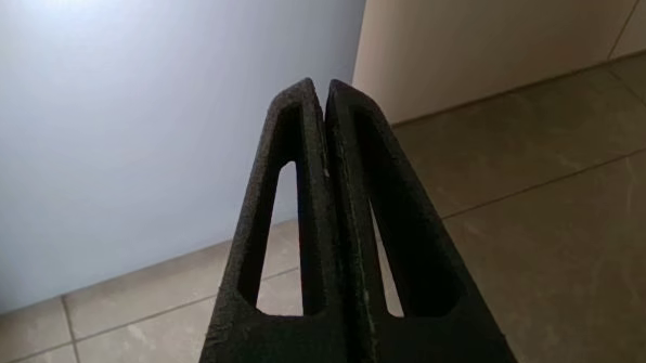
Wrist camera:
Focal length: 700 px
| the grey floor tiles near (596, 222) depth estimate (feet) | 4.4 |
| closer one (the point at (545, 193), the point at (158, 288)) | point at (158, 288) |
| measured depth of the point at (250, 60) (feet) | 2.9 |
| the point at (250, 60) → the grey floor tiles near (596, 222) length (feet) | 2.5 |
| the point at (199, 297)–the point at (178, 276) distance (feet) | 0.2 |
| Euclidean distance the point at (526, 83) to the point at (578, 21) (feet) | 0.5 |
| nearer the camera, the point at (526, 83) or the point at (178, 276) | point at (178, 276) |
